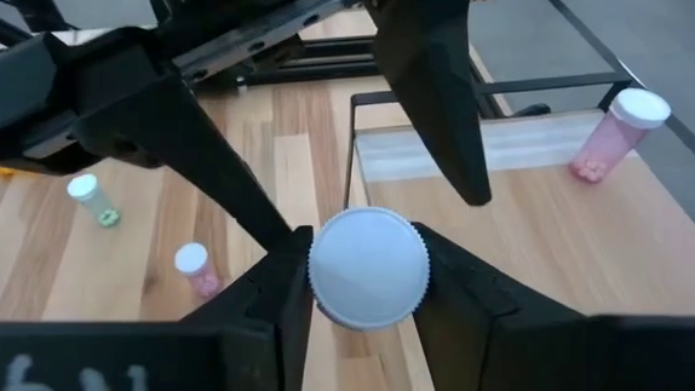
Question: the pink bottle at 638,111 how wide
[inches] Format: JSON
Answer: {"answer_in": 0.9}

